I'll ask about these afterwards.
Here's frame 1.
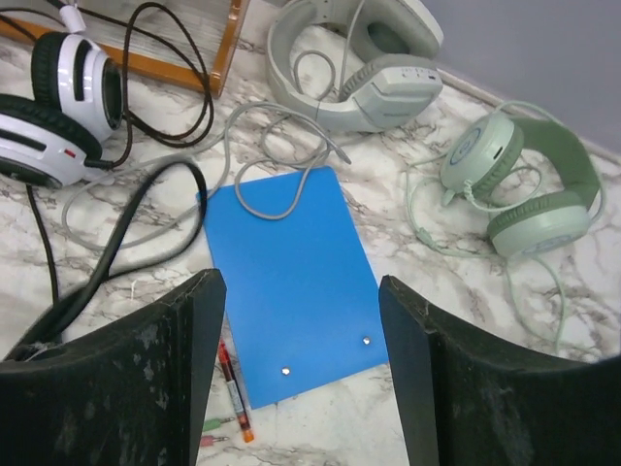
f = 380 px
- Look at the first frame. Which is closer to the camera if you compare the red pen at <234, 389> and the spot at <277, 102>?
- The red pen at <234, 389>
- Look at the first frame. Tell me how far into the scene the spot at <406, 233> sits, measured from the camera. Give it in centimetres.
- Approximately 46 centimetres
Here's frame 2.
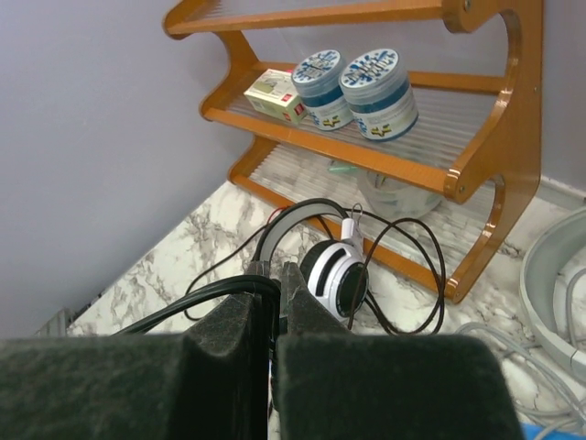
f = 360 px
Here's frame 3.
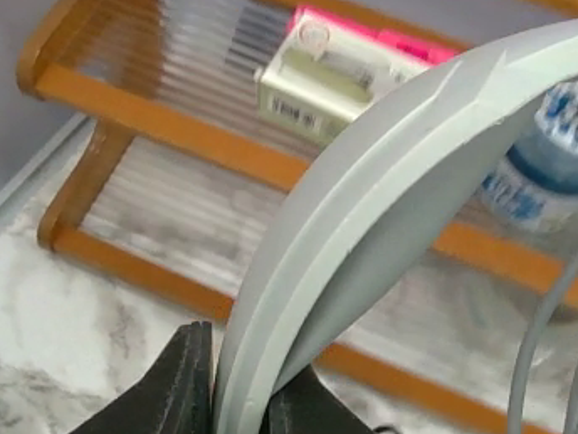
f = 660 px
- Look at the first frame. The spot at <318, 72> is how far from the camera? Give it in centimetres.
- Approximately 49 centimetres
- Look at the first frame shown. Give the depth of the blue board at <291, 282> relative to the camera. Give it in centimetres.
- Approximately 40 centimetres
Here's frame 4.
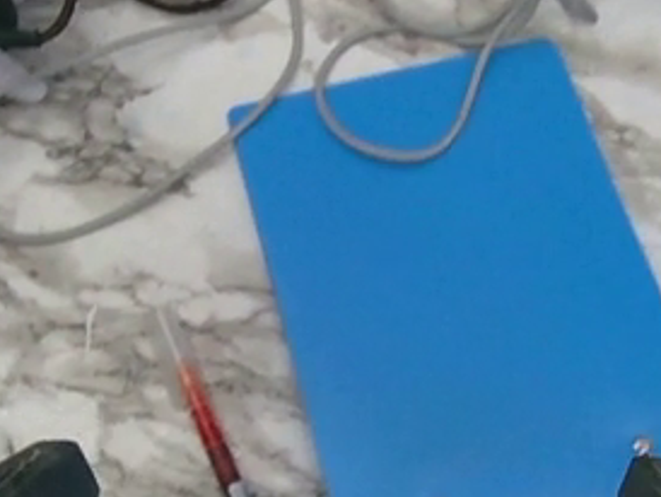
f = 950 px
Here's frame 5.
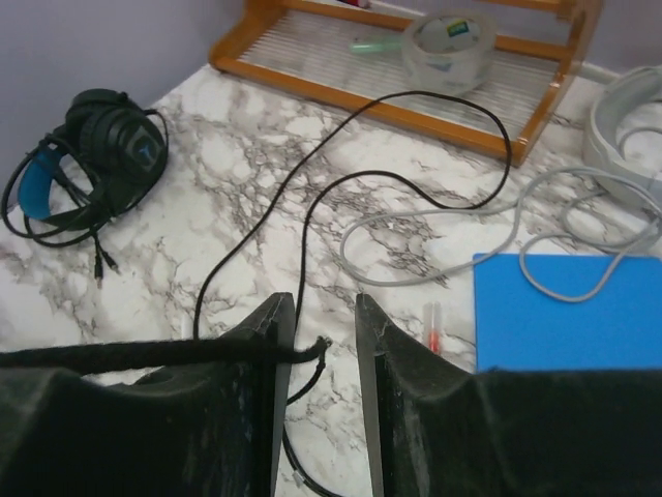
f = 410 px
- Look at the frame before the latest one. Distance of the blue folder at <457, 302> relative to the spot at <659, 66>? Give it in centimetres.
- Approximately 16 centimetres
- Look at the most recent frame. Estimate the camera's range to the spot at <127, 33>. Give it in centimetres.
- Approximately 62 centimetres
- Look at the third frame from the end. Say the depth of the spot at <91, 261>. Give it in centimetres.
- Approximately 48 centimetres
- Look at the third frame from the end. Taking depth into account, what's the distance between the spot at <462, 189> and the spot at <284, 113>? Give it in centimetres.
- Approximately 26 centimetres
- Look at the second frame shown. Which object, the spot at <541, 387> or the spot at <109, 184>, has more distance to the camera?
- The spot at <109, 184>
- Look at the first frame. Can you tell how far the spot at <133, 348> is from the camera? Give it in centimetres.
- Approximately 8 centimetres
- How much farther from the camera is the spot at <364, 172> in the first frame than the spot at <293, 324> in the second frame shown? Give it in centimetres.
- 38 centimetres
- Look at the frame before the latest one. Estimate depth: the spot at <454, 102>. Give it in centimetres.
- Approximately 45 centimetres
